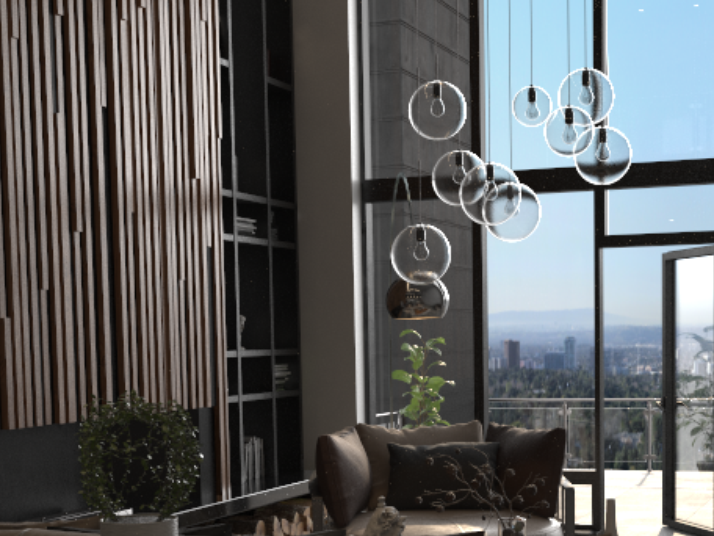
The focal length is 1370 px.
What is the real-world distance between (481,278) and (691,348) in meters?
1.54

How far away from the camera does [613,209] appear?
9.33m

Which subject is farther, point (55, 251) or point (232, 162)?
point (232, 162)

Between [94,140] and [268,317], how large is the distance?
8.29 ft

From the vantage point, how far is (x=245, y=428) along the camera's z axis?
31.1 ft

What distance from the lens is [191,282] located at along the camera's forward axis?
26.5ft

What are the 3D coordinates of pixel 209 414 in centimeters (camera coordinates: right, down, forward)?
(-89, 89, 826)

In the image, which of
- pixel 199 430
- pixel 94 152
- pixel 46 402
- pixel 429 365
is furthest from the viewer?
pixel 429 365

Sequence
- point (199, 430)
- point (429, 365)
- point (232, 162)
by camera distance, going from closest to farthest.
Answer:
point (199, 430) < point (232, 162) < point (429, 365)

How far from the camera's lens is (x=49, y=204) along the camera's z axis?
268 inches

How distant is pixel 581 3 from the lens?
9.48 metres

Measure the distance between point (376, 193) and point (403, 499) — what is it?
2844 mm

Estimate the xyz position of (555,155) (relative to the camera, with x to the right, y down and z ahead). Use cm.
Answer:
(135, -75, 950)

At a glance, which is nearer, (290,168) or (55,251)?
(55,251)

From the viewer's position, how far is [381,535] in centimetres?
348

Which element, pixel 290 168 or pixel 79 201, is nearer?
pixel 79 201

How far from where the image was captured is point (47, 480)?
7.43 m

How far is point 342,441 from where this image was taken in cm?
749

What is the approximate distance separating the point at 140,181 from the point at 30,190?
0.99 meters

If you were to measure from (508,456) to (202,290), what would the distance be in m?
2.06

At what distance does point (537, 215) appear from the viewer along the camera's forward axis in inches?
221

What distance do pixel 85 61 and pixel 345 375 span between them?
132 inches

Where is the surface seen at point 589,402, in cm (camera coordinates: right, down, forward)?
(160, 92, 933)
